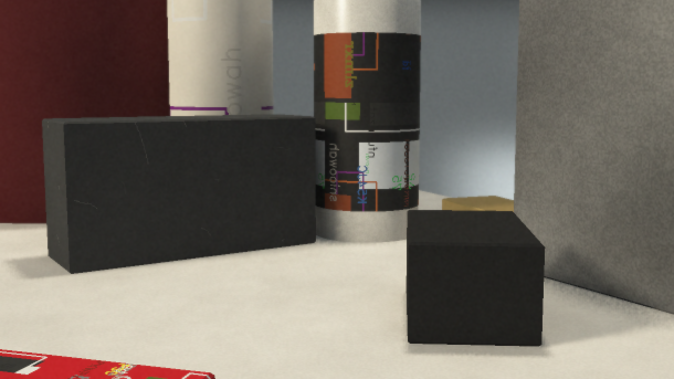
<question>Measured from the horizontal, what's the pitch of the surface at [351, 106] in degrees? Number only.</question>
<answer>90</answer>
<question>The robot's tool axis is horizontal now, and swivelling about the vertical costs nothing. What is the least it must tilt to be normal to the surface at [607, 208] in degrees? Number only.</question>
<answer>0</answer>
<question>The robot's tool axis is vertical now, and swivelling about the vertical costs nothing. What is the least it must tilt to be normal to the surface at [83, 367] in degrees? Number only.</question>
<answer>0</answer>
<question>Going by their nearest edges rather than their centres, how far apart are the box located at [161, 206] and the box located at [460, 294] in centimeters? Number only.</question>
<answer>9</answer>
